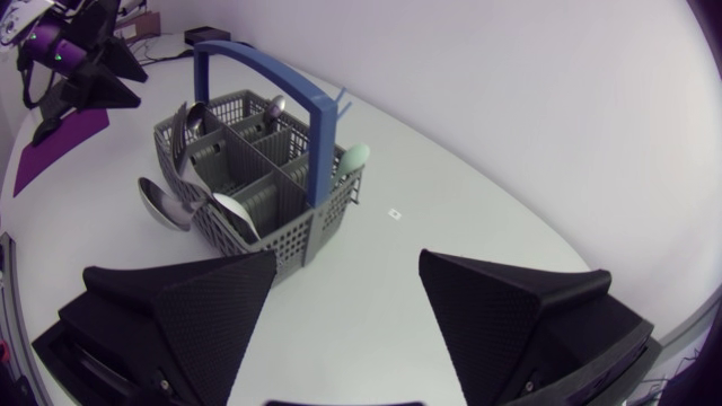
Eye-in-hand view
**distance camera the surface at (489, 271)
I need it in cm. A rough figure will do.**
6cm

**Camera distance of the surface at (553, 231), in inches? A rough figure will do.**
18in

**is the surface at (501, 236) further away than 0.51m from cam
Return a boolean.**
False

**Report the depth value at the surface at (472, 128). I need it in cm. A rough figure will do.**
51cm

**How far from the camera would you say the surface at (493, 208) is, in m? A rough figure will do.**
0.45m

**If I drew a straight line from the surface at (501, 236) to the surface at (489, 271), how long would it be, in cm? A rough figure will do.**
42cm

